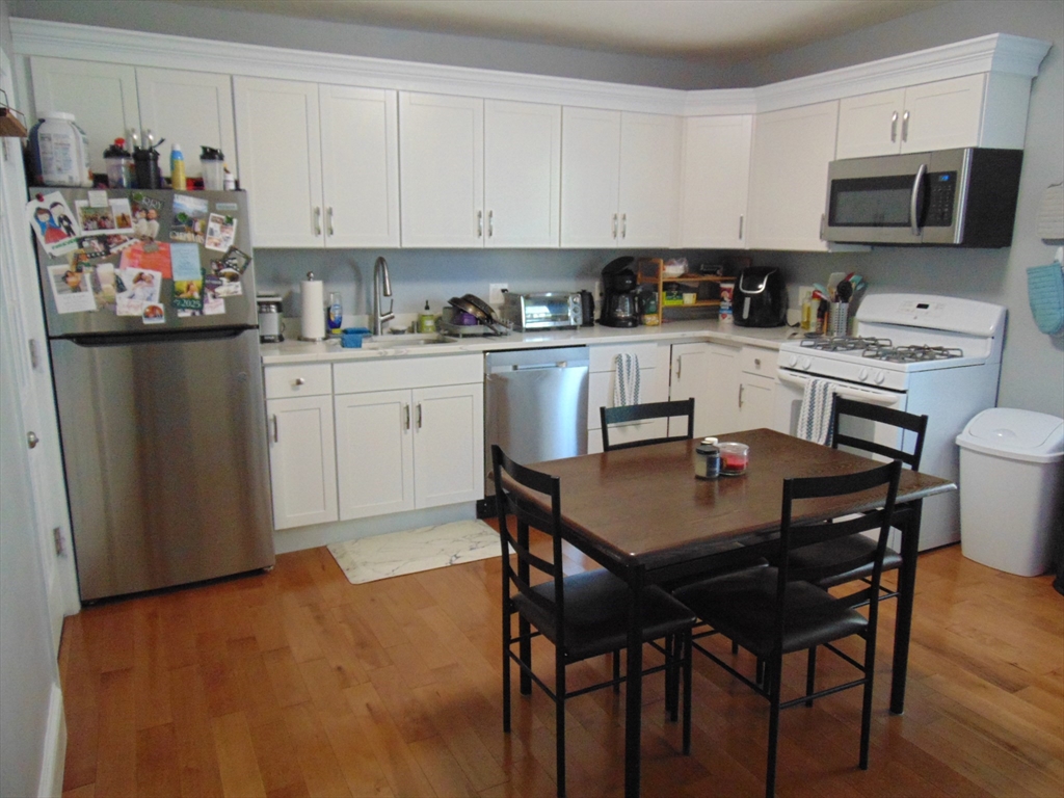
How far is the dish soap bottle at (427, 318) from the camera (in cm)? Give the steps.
Endpoints: (426, 300), (426, 333)
True size ≈ 18.4 cm
Size in the image = 333 − 300 = 33 px
Focal length ≈ 770 px
Distance from the camera = focal length × true size ÷ size in the image = 770 × 18.4 ÷ 33 = 429.3 cm
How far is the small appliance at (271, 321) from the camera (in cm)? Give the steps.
Endpoints: (269, 294), (271, 342)
True size ≈ 24.0 cm
Size in the image = √((271 − 269)² + (342 − 294)²) = 48 px
Distance from the camera = focal length × true size ÷ size in the image = 770 × 24.0 ÷ 48 = 385.0 cm
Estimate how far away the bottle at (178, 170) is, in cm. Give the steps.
Endpoints: (176, 144), (179, 190)
True size ≈ 18.3 cm
Size in the image = √((179 − 176)² + (190 − 144)²) = 46 px
Distance from the camera = focal length × true size ÷ size in the image = 770 × 18.3 ÷ 46 = 306.3 cm
